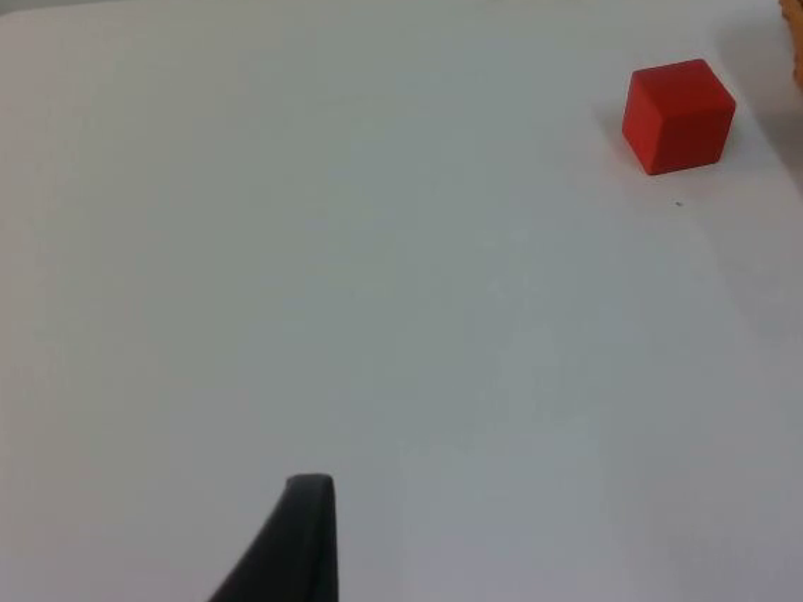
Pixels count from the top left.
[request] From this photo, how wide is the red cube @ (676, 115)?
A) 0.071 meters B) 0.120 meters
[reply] A
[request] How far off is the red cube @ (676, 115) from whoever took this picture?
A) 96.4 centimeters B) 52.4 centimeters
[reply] B
